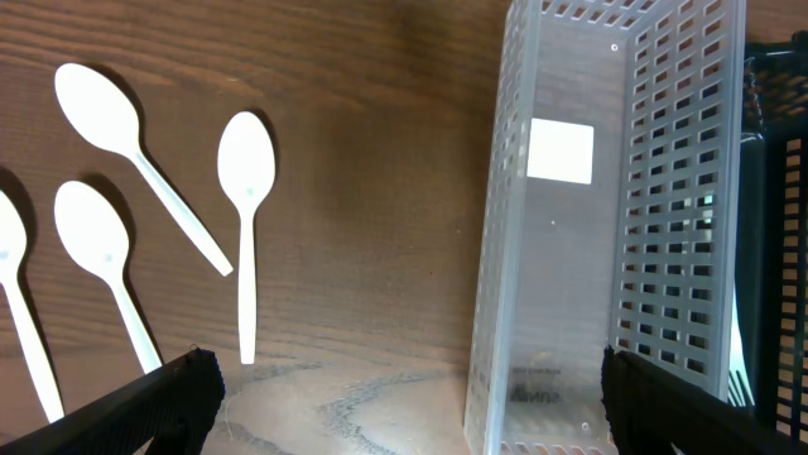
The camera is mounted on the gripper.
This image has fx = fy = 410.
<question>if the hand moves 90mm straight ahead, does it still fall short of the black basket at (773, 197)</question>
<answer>Yes.</answer>
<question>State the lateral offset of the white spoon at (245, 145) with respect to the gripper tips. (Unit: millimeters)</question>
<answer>Left by 111mm.</answer>
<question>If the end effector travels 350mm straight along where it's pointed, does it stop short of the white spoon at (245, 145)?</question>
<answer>No.</answer>
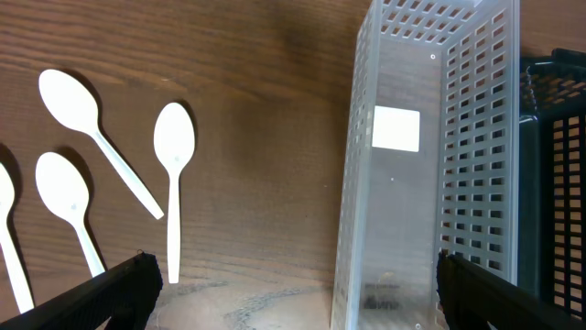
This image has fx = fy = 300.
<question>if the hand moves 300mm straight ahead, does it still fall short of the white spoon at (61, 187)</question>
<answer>No.</answer>
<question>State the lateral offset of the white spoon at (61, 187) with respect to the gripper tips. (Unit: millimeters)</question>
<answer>Left by 214mm.</answer>
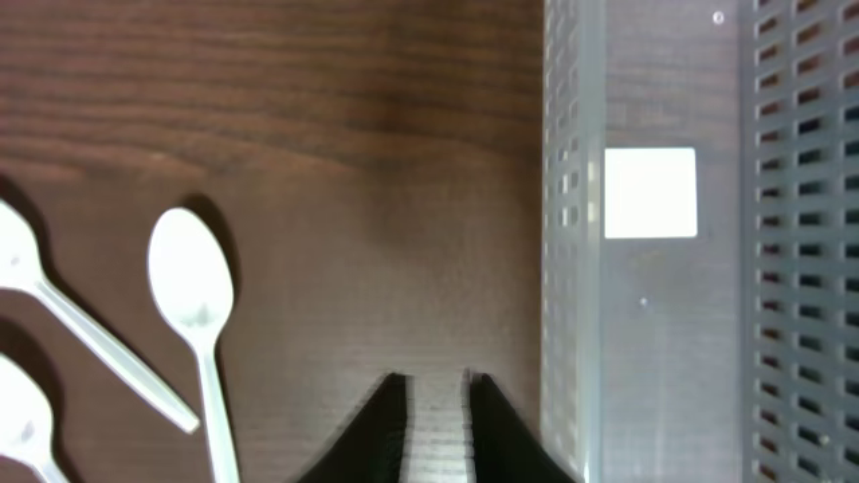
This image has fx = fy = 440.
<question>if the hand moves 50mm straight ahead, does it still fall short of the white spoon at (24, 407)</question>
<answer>Yes.</answer>
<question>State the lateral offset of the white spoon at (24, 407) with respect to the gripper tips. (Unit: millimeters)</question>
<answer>Left by 196mm.</answer>
